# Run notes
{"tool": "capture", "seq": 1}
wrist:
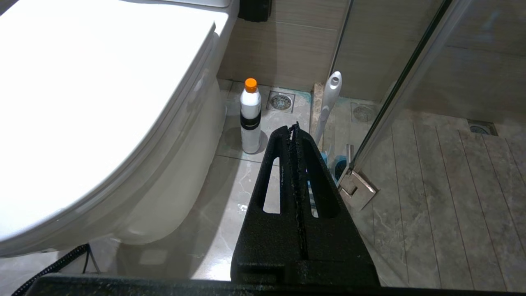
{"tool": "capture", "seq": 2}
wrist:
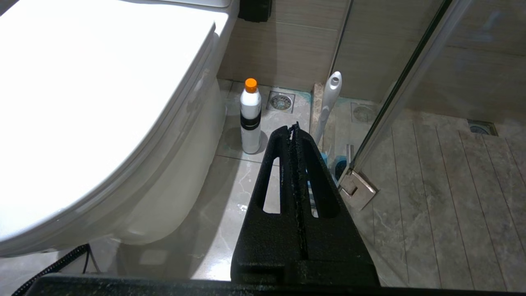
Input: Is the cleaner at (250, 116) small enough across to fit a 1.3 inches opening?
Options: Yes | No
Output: No
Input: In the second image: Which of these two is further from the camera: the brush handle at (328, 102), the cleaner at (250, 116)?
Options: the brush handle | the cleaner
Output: the cleaner
